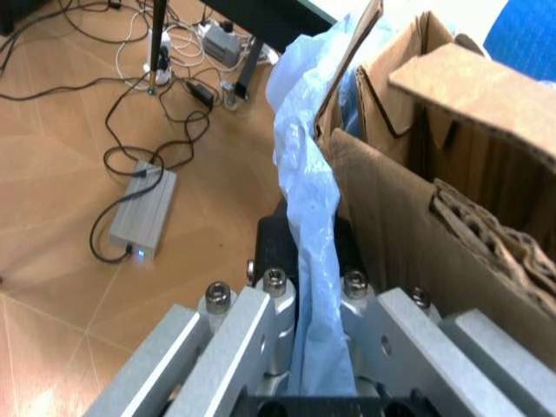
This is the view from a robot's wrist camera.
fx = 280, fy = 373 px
I'm wondering how far the spot at (376, 158) is from the power brick located at (143, 214). [cm] Tell me briefly.
Answer: Best guess: 88.6cm.
Q: distance between the spot at (214, 241) and the spot at (65, 122)? [cm] Tell me briefly.
Answer: Approximately 59.9cm.
Is the spot at (204, 44) or the power brick located at (143, 214) the nearer one? Tell me briefly.
Answer: Looks like the power brick located at (143, 214).
Guess how far the spot at (65, 122) is from the lens. [cm] Answer in a sentence.
Answer: Its depth is about 96.3cm.
